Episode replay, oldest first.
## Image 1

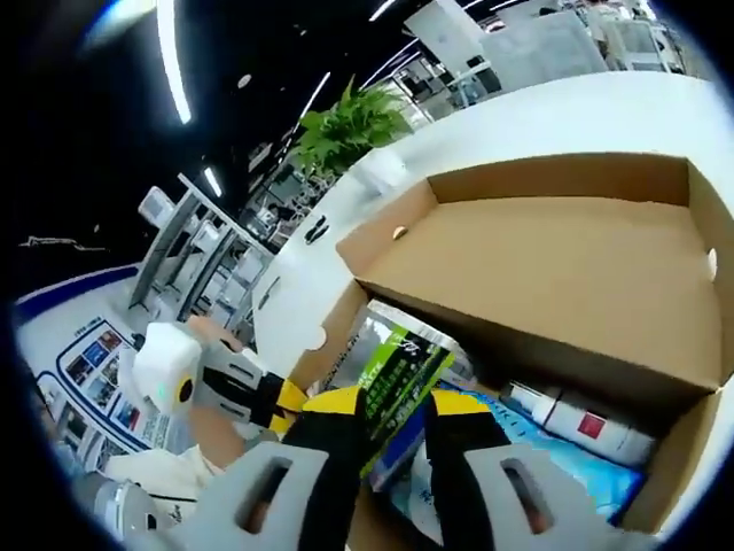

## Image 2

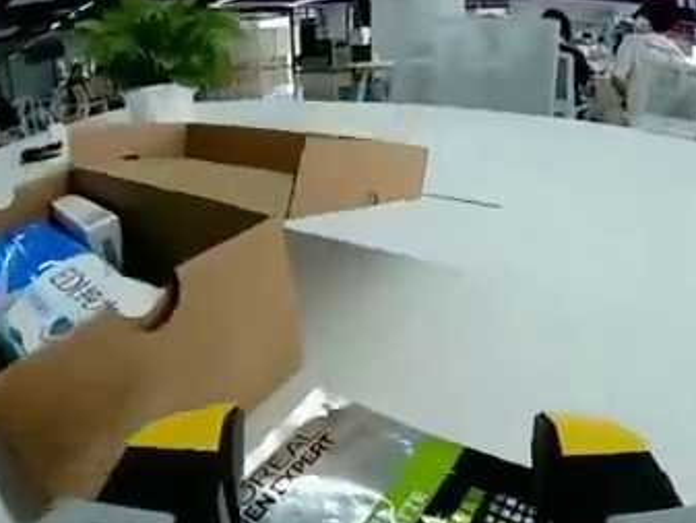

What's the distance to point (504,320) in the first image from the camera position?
Its depth is about 11 centimeters.
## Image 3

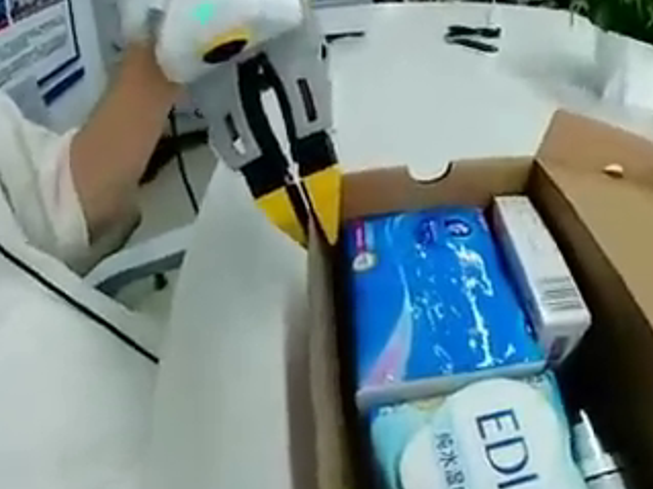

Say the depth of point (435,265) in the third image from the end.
Close to 19 centimeters.
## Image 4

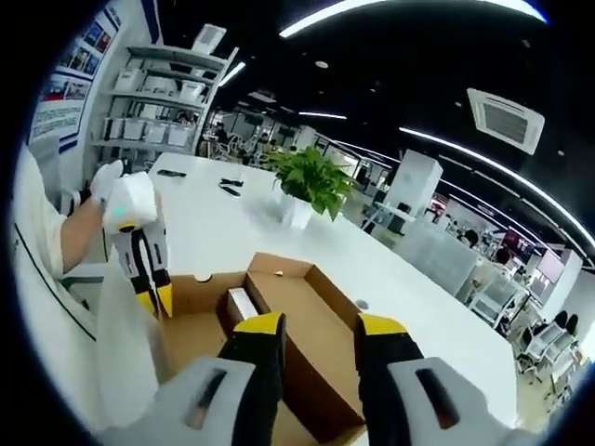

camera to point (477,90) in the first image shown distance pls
Point (477,90) in the first image shown sits about 301 centimeters away.
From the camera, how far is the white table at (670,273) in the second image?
Somewhere near 29 centimeters.
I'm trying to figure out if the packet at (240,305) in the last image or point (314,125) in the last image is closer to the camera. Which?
The packet at (240,305) in the last image is nearer the lens.
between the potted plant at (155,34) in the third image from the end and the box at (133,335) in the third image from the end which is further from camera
The potted plant is farther.
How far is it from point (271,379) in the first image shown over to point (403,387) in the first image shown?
Just about 13 centimeters.
